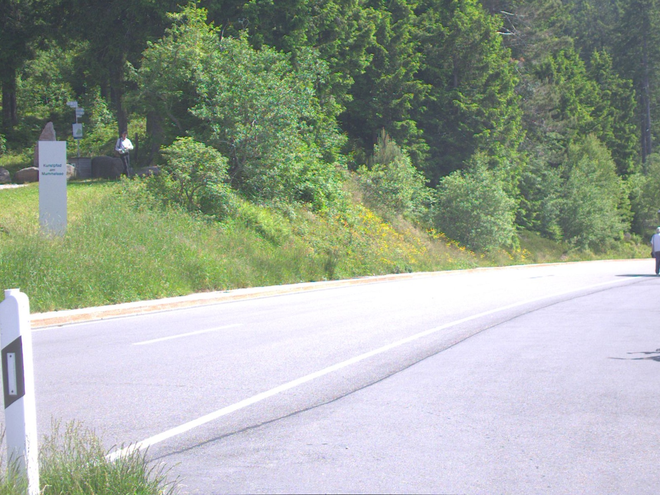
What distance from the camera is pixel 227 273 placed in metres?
38.3

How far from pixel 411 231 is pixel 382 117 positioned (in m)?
15.2

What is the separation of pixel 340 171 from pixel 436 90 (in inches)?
839

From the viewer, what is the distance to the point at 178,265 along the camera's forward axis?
117 ft

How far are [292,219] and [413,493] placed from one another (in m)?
39.3

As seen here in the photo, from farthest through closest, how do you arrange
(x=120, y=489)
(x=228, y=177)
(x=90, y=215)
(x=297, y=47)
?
(x=297, y=47)
(x=228, y=177)
(x=90, y=215)
(x=120, y=489)

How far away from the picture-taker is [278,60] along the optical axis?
48760mm

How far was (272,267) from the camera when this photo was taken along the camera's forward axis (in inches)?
1639

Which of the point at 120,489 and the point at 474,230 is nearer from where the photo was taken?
the point at 120,489

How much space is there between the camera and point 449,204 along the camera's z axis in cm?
6990

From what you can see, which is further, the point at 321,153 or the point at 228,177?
the point at 321,153

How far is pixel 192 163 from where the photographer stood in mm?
42638

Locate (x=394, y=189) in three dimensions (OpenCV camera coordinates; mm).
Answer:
(2834, -2493, 61740)

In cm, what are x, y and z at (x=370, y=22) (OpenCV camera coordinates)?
(213, -1178, 7455)

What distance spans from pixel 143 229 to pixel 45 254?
23.6 ft

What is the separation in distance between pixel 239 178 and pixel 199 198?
5263 millimetres

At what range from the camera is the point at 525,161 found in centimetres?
7751

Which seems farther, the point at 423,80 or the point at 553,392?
the point at 423,80

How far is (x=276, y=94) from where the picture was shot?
160 feet

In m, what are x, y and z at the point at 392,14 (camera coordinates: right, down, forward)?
(3.03, -11.28, 68.82)

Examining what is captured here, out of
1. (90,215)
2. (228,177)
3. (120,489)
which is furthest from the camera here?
(228,177)

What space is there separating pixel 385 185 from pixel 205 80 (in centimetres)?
1612

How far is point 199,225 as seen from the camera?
41.3m
